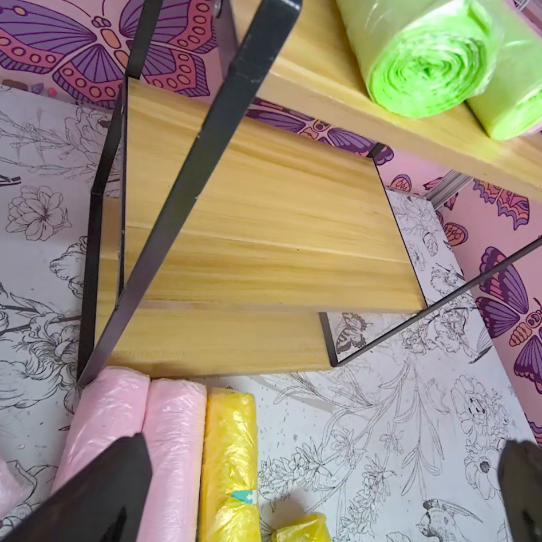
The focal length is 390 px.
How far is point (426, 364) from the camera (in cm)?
63.0
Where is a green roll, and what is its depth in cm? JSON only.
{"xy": [423, 33], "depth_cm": 14.7}
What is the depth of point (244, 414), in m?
0.366
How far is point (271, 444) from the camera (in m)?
0.421
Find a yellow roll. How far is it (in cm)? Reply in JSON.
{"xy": [229, 534], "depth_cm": 32.0}
